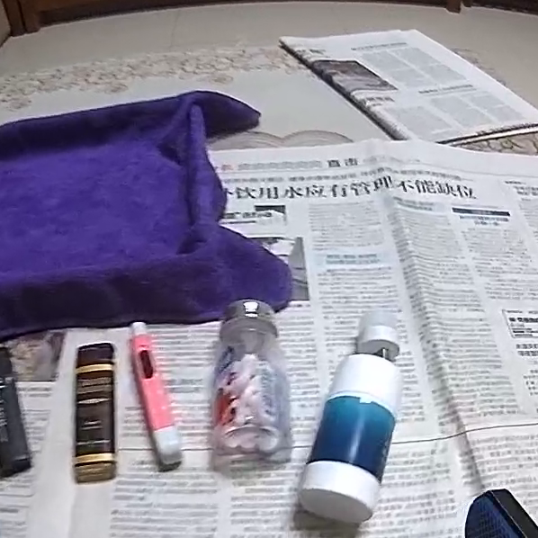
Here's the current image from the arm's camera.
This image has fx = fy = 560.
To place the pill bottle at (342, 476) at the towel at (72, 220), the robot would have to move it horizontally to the left in the image.
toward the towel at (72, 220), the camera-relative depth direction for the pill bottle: farther
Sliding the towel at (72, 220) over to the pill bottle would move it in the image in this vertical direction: down.
